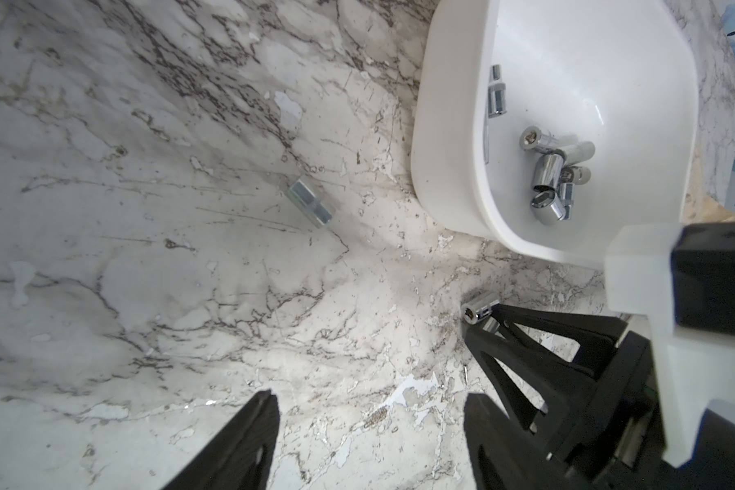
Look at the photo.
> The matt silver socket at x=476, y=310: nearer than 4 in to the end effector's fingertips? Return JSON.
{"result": false}
